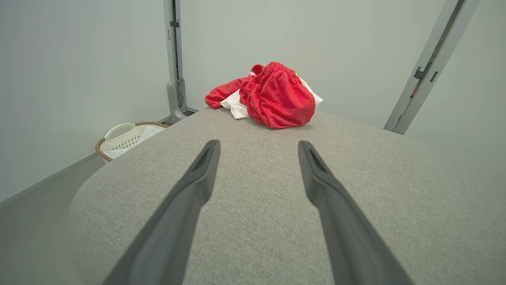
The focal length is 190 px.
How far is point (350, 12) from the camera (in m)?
0.629
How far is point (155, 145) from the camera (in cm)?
32.8
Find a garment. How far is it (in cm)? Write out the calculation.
Pixel: (278, 100)
Edges: (254, 119), (280, 63)
Span in pixels = √((280 − 254)² + (119 − 63)²) = 62 px
Actual span ≈ 12.2 cm
Distance from the camera = focal length × actual span ÷ span in pixels = 190 × 12.2 ÷ 62 = 37.4 cm
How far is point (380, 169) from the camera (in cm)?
31.9
